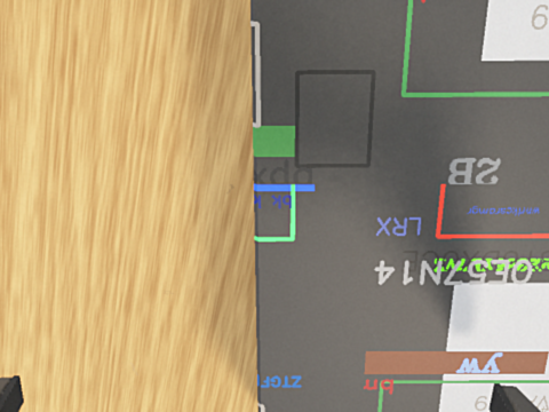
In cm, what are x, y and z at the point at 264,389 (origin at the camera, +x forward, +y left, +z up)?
(14.5, 0.2, -4.3)

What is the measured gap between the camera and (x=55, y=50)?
18.5 cm

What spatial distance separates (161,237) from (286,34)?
0.362ft

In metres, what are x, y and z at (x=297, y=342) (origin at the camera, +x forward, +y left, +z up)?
(0.140, -0.005, -0.031)

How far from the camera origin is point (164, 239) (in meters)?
0.21

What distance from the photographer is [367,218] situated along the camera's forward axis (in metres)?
0.13

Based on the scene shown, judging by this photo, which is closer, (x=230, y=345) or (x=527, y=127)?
(x=527, y=127)

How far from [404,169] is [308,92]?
0.03 m

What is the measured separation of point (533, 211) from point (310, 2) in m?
0.06

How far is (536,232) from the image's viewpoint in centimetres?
13.0

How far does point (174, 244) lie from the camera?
0.686ft

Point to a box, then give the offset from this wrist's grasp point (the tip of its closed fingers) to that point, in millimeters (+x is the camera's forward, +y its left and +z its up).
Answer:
[443,204], offset (0, -38, 39)

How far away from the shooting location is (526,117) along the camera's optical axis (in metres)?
0.12

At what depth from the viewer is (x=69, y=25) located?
18.2cm

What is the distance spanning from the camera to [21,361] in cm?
22.7

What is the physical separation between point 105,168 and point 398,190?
0.355 feet
